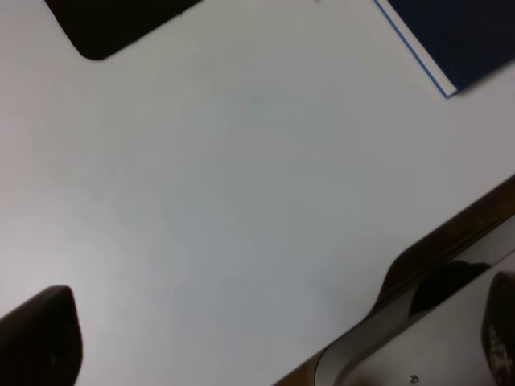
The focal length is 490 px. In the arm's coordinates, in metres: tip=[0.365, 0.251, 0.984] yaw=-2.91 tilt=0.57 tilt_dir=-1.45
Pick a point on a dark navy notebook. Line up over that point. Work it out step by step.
Dark navy notebook: at (462, 39)
Going straight down, the gripper lands at: (243, 288)
Error right in the image ≈ 0.180 m
Error up in the image ≈ 0.201 m
Image right, in the arm's axes = (cos(yaw), sin(yaw)) = (cos(-2.91), sin(-2.91)) = (-0.973, -0.230)
Image up, in the arm's axes = (-sin(yaw), cos(yaw)) = (0.230, -0.973)
Move = error right * image right + error up * image up = 0.180 * (-0.973, -0.230) + 0.201 * (0.230, -0.973) = (-0.129, -0.237) m
Goal = tip + move = (0.365, 0.251) + (-0.129, -0.237) = (0.236, 0.014) m
Distance to move = sqrt((-0.129)^2 + (-0.237)^2) = 0.270 m
Lined up before moving (within 0.02 m)? 0.270 >= 0.02, so no
